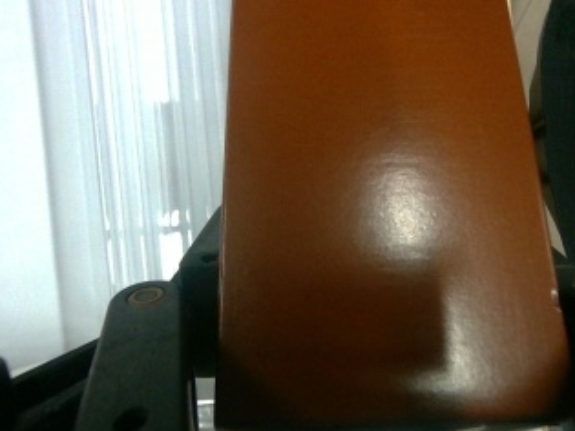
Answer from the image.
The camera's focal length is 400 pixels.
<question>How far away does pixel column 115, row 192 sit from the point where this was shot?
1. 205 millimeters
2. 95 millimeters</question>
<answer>1</answer>
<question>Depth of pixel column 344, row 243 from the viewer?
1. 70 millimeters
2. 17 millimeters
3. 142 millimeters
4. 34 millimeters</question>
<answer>1</answer>
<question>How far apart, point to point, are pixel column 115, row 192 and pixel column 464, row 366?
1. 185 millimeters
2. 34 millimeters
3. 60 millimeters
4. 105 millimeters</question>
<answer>1</answer>
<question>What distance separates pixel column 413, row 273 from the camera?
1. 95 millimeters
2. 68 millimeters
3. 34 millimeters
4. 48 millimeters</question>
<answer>2</answer>
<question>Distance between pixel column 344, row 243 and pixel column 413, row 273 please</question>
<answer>13 millimeters.</answer>
